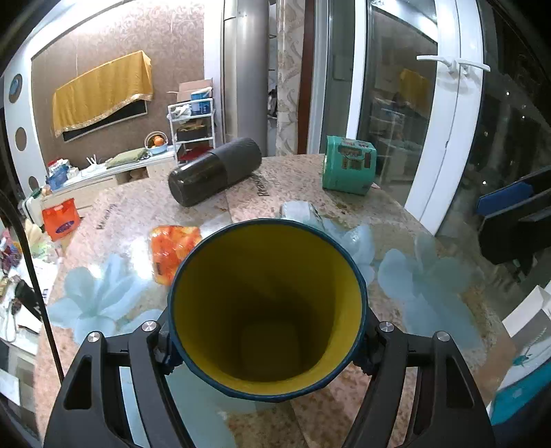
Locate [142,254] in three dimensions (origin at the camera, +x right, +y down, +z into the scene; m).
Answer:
(-0.182, 0.036, 0.258)

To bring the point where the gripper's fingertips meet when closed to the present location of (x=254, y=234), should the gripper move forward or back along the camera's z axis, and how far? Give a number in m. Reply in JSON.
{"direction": "back", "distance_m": 0.030}

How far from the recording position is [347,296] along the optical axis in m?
0.08

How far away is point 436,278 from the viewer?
0.23m

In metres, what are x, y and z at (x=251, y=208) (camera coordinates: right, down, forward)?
(-0.032, -0.034, 0.344)

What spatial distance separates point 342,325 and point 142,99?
2.00 m

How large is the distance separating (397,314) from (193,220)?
0.31 meters

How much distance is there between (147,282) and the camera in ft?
0.73

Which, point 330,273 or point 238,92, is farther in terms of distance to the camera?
point 238,92

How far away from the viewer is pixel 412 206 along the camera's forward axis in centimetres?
65.9

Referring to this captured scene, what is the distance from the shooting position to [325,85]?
4.037 ft

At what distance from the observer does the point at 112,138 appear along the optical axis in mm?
1452

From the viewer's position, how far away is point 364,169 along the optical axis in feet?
1.09

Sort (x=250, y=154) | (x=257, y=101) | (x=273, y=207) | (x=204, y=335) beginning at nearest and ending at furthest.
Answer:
(x=204, y=335)
(x=273, y=207)
(x=250, y=154)
(x=257, y=101)

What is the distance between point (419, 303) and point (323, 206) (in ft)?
0.73

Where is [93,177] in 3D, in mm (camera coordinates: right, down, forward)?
(-1559, -452, 1324)

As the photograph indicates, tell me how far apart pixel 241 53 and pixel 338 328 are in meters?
1.61

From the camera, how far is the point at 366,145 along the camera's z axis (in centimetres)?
33.9

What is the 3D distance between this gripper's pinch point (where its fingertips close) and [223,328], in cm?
4.1

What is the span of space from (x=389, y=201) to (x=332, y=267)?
36.3 centimetres

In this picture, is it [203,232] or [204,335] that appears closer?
[204,335]

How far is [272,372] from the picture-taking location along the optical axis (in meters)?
0.13

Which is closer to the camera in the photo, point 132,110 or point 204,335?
point 204,335

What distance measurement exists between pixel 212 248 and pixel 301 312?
0.07 metres

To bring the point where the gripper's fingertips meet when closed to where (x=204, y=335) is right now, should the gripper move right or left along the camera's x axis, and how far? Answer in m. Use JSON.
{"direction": "left", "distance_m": 0.032}

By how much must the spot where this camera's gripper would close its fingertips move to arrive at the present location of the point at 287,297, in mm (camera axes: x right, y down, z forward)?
(10, 9, -1)

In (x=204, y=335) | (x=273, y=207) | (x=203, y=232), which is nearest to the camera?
(x=204, y=335)
